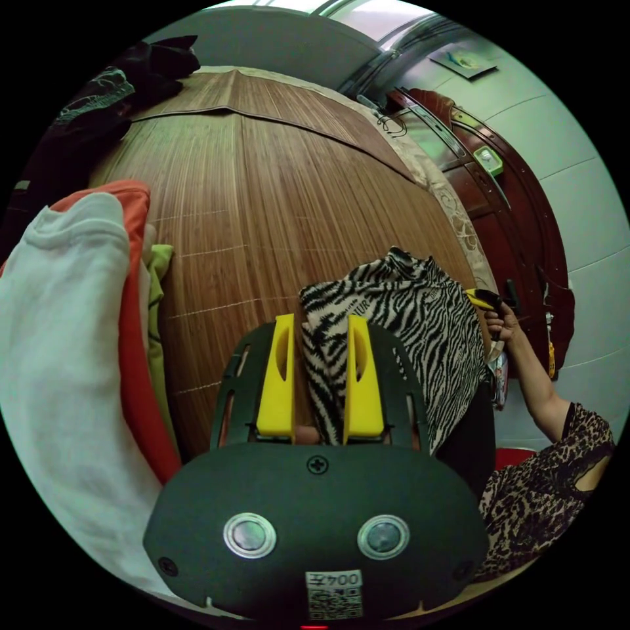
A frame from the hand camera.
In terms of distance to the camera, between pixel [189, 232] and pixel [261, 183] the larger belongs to pixel [261, 183].
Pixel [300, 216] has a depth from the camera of 10.3 in.
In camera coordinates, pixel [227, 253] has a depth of 7.7 in.
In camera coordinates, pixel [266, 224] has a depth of 9.0 in.
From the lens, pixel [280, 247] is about 9.2 in away.
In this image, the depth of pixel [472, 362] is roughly 16.7 in.
